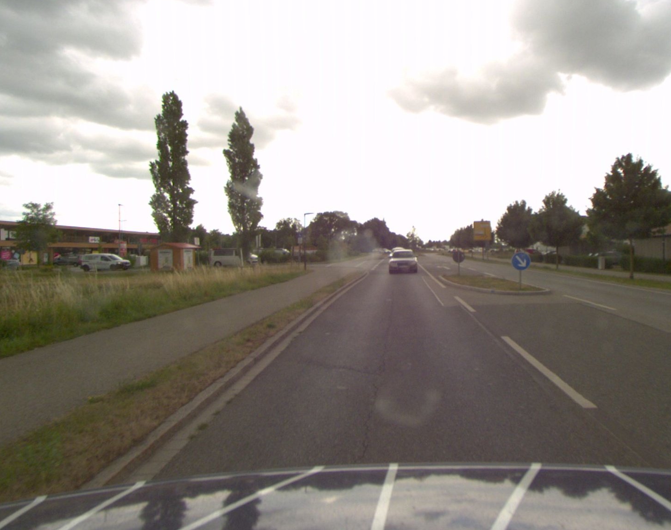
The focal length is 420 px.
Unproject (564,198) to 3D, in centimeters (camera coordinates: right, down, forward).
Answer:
(1915, -548, 3260)

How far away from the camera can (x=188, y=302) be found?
13991 mm

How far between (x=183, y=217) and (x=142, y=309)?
111ft

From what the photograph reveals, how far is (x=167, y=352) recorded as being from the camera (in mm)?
7501

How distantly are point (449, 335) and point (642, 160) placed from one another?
21.5 meters

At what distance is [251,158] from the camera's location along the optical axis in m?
41.4

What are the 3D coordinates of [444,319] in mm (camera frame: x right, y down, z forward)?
(2495, 1231, 9248)

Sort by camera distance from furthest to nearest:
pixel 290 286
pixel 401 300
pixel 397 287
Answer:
pixel 290 286 > pixel 397 287 > pixel 401 300

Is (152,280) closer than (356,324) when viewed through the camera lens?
No

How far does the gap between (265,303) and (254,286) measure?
5742 mm

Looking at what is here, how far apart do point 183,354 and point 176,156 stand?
130 ft

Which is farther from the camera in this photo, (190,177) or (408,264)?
(190,177)

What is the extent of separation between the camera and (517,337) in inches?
278

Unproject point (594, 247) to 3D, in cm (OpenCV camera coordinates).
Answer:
(3181, -207, 4753)

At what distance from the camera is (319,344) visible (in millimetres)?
7618

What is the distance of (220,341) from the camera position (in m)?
8.16

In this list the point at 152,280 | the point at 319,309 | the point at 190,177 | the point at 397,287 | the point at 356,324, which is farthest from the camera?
the point at 190,177

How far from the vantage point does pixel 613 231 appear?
21370mm

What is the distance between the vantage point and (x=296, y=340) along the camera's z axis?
8043 mm

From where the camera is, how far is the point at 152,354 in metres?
7.45

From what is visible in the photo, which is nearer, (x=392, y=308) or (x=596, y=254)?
(x=392, y=308)

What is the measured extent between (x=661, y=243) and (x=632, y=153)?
12256mm

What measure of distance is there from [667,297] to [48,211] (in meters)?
52.5
